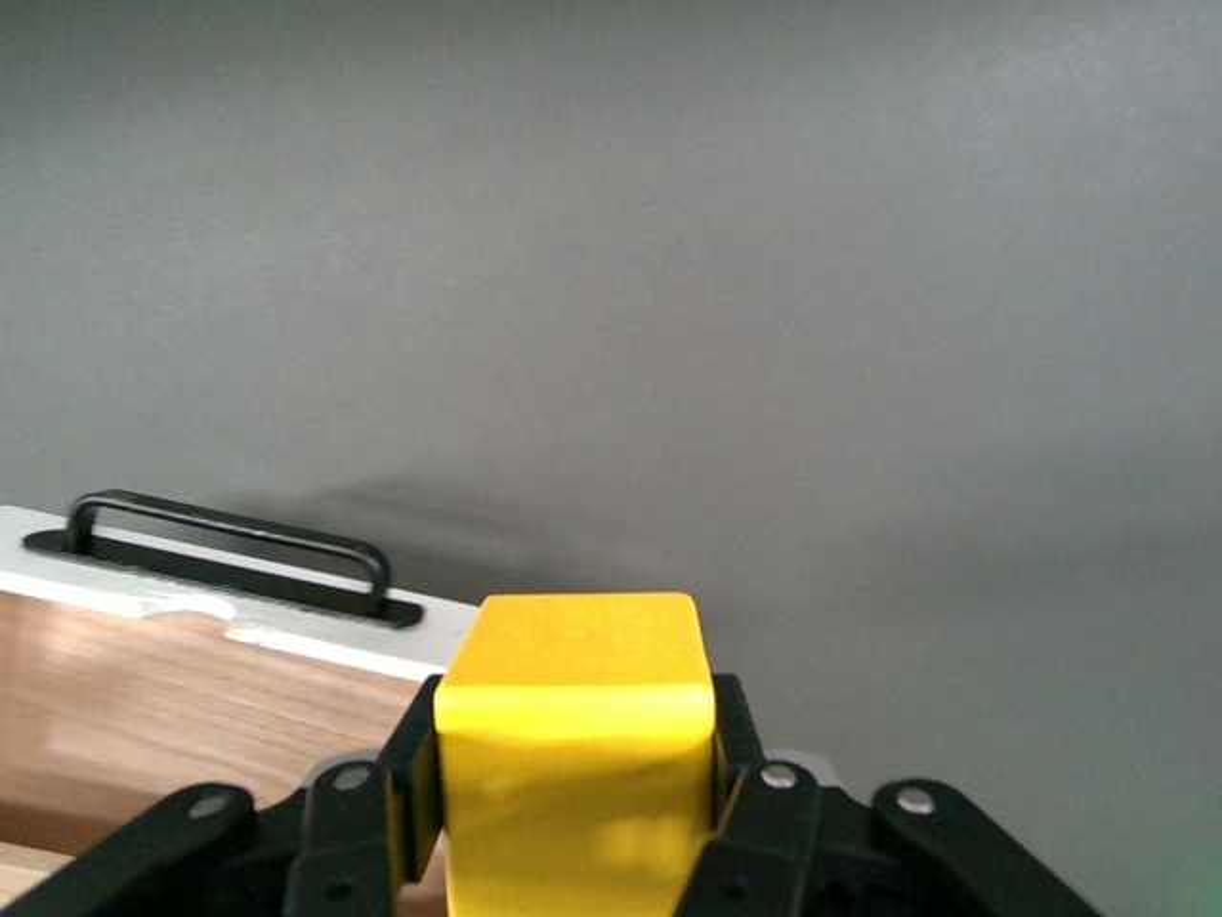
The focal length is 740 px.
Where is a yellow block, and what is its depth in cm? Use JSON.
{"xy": [575, 715], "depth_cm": 12.6}
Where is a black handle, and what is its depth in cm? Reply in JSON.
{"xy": [125, 501], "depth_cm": 36.4}
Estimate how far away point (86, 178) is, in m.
0.484
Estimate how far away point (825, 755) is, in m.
0.531
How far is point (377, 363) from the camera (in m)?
0.497
